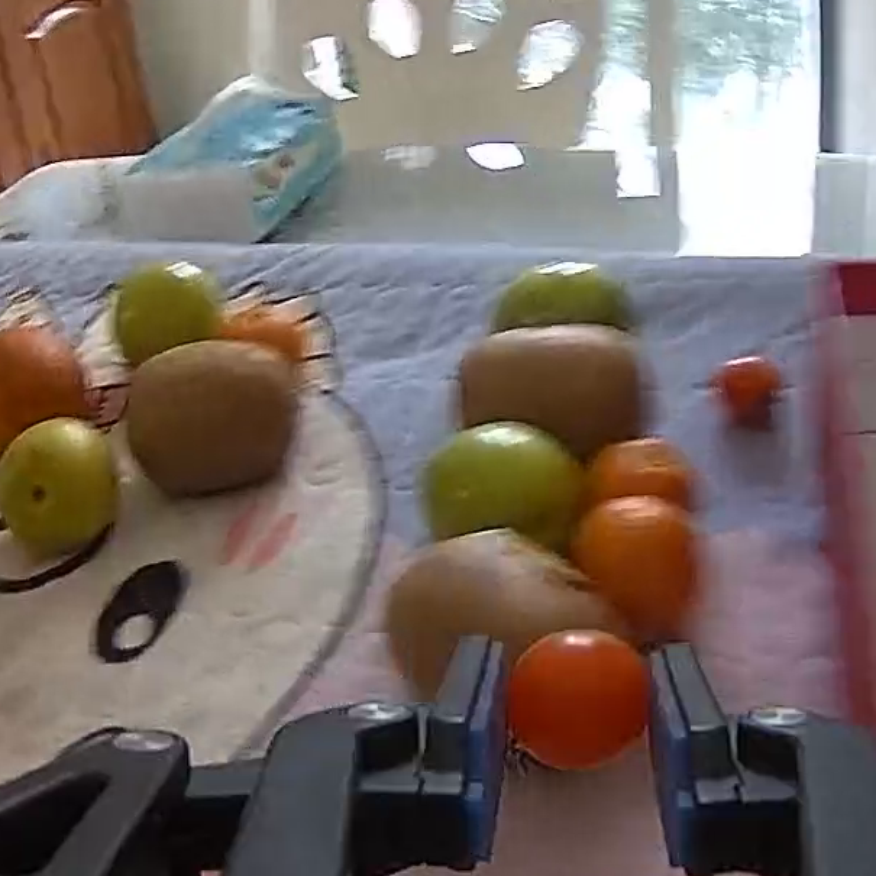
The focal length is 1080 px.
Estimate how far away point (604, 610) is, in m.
0.260
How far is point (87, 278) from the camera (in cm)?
51.6
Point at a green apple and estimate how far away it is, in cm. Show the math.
Position in the image: (506, 477)
Edges: (424, 475), (583, 492)
Apparent size = sqrt((583 - 424)^2 + (492 - 475)^2) = 160 px
Physical size: about 4.8 cm
Depth = focal length * physical size / apparent size = 1080 * 4.8 / 160 = 32.4 cm
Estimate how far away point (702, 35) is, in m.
2.049
